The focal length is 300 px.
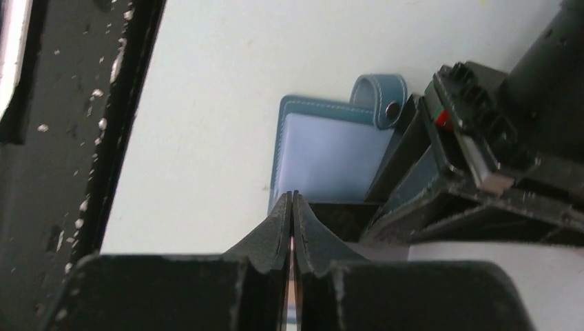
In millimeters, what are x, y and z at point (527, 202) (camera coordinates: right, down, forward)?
(87, 14, 109)

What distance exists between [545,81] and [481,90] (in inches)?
0.82

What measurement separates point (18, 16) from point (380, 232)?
22.2cm

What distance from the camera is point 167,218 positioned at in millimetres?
191

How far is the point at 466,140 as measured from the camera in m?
0.109

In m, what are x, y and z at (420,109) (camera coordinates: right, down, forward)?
(0.062, -0.028, 0.146)

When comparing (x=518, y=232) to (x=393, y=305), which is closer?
(x=393, y=305)

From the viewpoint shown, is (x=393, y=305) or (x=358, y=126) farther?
(x=358, y=126)

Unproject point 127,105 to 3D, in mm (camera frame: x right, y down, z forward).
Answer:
(-98, -35, 172)

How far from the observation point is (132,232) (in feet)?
0.629

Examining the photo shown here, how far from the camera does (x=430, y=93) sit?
0.140m

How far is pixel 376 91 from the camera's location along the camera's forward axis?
0.165 metres

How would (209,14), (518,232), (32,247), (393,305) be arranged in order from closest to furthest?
(393,305) → (518,232) → (209,14) → (32,247)

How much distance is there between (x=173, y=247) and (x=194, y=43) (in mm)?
129

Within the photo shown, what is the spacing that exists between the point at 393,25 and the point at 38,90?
0.205m

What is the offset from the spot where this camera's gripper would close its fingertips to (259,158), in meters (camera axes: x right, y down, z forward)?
(-0.020, -0.022, 0.036)

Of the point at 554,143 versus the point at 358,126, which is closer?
the point at 554,143

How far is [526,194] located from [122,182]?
0.206 meters

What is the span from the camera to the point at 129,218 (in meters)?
0.189

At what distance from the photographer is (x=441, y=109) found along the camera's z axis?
126mm

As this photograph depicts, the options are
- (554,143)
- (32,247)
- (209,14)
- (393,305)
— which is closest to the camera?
(393,305)

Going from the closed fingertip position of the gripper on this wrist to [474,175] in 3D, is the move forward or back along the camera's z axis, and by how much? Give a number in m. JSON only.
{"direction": "back", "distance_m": 0.046}

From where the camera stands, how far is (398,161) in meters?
0.163

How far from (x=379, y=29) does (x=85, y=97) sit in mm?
173

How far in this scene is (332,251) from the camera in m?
0.079

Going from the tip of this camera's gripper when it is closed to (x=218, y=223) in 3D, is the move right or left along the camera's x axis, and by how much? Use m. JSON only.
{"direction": "left", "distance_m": 0.048}

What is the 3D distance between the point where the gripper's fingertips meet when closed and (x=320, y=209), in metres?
0.032
